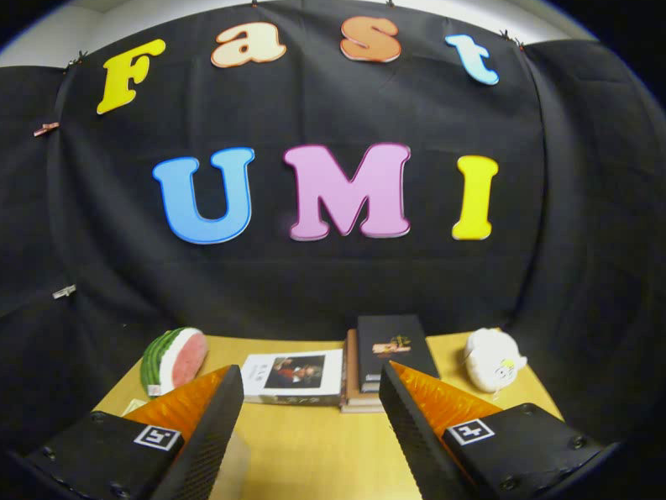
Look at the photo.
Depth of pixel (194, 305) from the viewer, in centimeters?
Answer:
roughly 89.0 centimeters
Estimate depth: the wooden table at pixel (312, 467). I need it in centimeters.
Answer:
roughly 37.0 centimeters
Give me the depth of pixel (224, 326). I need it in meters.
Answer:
roughly 0.920 meters
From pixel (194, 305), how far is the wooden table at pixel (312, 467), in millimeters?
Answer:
roughly 747 millimeters
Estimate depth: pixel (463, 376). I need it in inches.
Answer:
roughly 23.8 inches
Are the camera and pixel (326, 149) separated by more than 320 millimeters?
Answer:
yes
